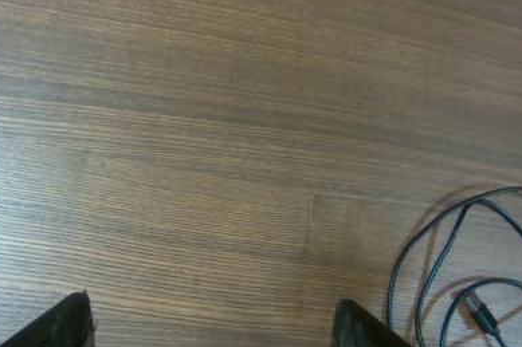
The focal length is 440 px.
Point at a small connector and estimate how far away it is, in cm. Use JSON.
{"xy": [483, 318], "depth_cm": 32.3}
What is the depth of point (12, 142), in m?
0.290
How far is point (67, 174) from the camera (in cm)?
29.2
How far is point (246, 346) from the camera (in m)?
0.290
